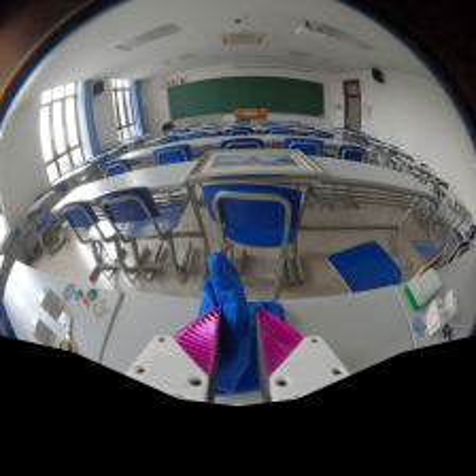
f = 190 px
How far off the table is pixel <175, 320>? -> 0.0 cm
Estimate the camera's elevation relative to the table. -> 29.6 cm
